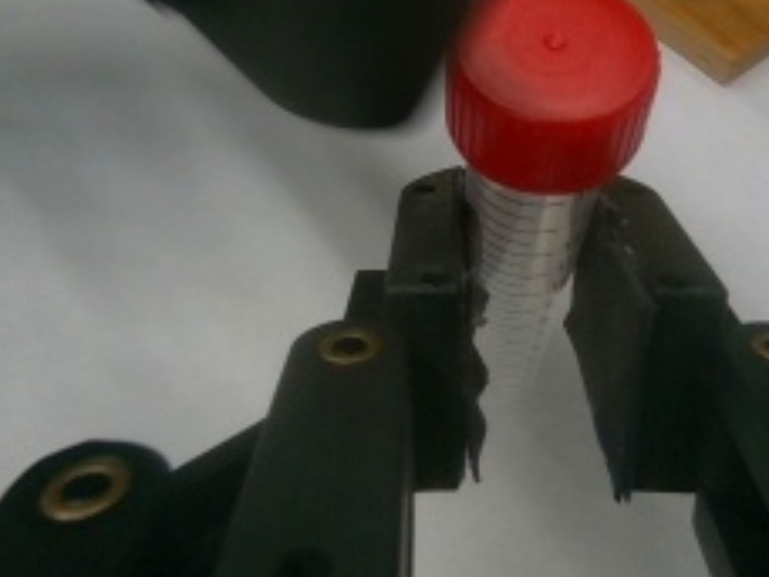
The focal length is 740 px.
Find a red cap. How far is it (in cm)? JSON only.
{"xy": [554, 69], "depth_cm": 5.9}
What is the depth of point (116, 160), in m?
0.274
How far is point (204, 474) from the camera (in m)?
0.065
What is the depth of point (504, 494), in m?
0.206
